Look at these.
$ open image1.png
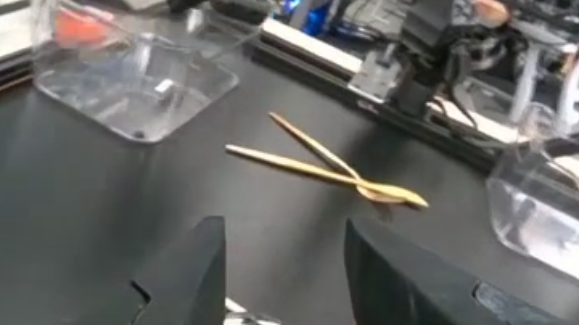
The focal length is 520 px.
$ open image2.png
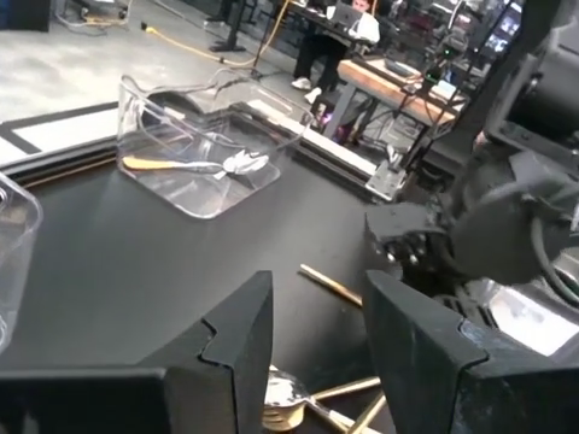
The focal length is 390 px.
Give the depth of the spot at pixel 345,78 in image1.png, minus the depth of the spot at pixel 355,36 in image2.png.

-2935 millimetres

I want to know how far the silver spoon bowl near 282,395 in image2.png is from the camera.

295 millimetres

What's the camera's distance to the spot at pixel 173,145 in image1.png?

495 millimetres

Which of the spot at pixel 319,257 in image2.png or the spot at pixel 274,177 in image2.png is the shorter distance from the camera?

The spot at pixel 319,257 in image2.png

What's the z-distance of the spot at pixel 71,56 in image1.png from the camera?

460 millimetres

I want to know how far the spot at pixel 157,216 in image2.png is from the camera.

434 millimetres

